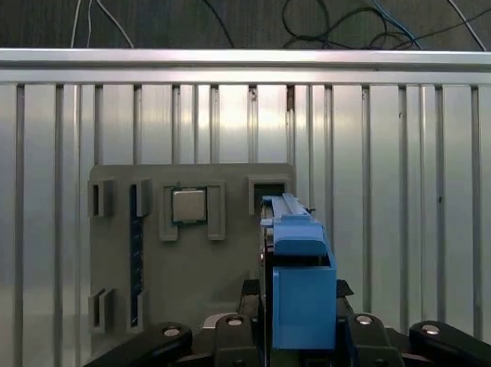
what depth is the chip at
Report lengths in inches. No need to be exact. Just the number.
14

Can you see whether the tray or the disk is farther from the camera?
tray

Would the chip make it through a 2.1 in-wide passage?
yes

